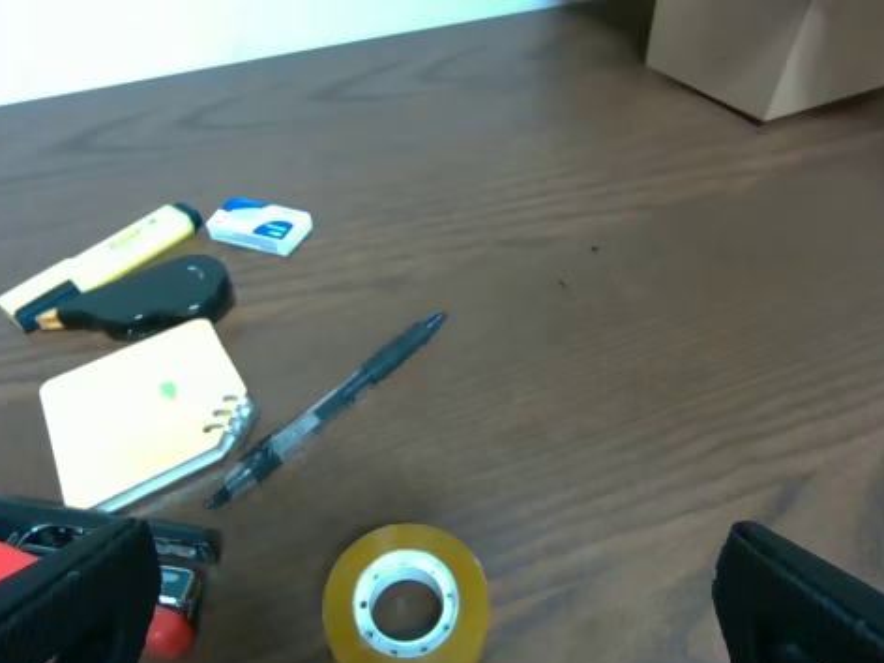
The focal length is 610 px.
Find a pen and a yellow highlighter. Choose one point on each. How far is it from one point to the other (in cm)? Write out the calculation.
Pen: at (283, 441), depth ≈ 26.2 cm
Yellow highlighter: at (87, 270), depth ≈ 33.1 cm
Offset in the image plane ≈ 14.9 cm
Depth offset = 33.1 - 26.2 = 6.9 cm
Distance = sqrt(offset in the image plane^2 + depth offset^2) = sqrt(14.9^2 + 6.9^2) = 16.4 cm
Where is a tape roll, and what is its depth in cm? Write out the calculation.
Pixel: (409, 553)
Edges: (324, 599), (487, 599)
Apparent span = 487 - 324 = 163 px
Physical span ≈ 5.4 cm
Distance = focal length * physical span / apparent span = 610 * 5.4 / 163 = 20.2 cm
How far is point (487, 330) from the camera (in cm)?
31.3
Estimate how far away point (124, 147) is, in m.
0.452
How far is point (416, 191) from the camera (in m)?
0.403
